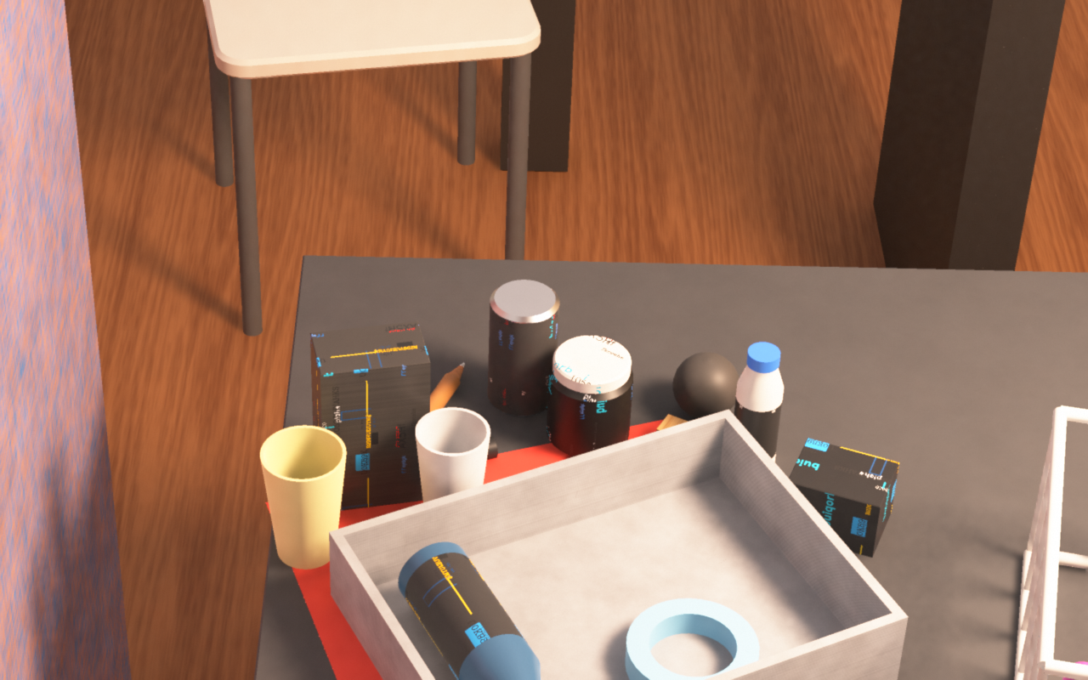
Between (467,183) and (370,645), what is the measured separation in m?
1.810

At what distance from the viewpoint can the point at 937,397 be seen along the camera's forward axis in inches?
95.67

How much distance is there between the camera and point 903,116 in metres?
3.574

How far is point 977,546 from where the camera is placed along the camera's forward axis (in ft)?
7.418

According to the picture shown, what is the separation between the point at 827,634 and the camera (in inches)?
85.05

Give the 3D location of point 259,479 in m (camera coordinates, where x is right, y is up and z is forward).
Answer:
(-0.378, -0.186, 3.287)

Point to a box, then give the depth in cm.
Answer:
(847, 491), 222.0 cm

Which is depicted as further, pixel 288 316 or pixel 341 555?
pixel 288 316

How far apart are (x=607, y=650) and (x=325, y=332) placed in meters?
0.379

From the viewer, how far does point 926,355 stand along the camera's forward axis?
8.142 feet

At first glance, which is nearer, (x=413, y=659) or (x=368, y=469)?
(x=413, y=659)

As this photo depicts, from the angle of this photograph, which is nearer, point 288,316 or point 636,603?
point 636,603

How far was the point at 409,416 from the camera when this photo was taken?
221.8 cm

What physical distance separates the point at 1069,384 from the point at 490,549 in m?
0.628

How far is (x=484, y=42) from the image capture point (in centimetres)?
330.5

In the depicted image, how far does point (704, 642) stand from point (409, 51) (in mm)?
1347

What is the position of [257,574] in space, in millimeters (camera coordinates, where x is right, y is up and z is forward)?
(-364, -298, 3145)

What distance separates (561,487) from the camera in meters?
2.227
